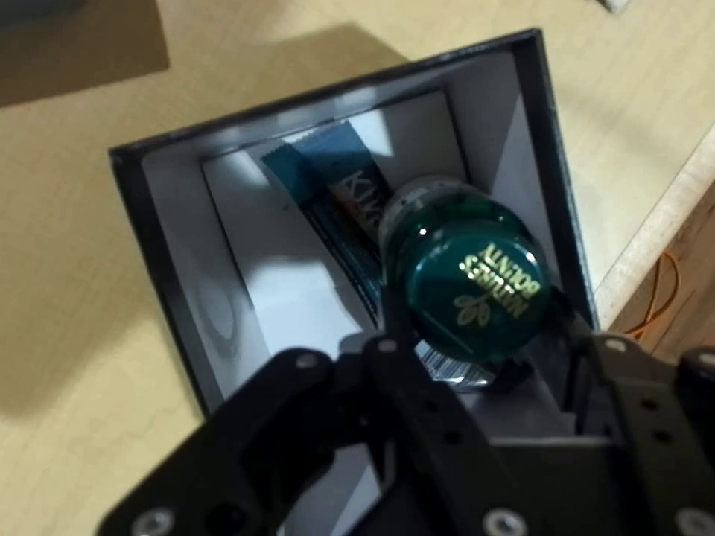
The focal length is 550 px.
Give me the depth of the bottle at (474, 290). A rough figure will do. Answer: approx. 0.15 m
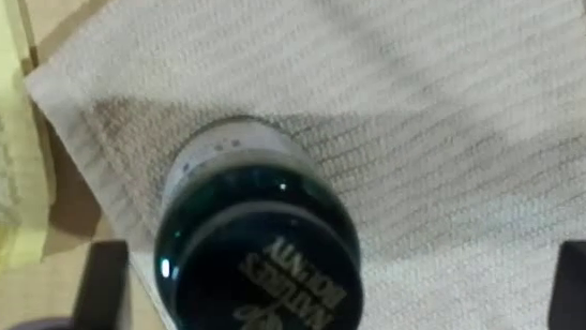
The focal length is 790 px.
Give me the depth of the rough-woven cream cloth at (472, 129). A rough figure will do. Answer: approx. 0.27 m
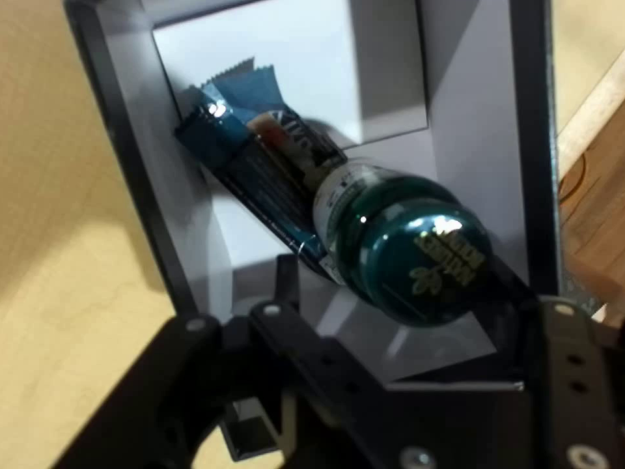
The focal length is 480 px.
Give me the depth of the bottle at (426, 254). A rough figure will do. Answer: approx. 0.14 m
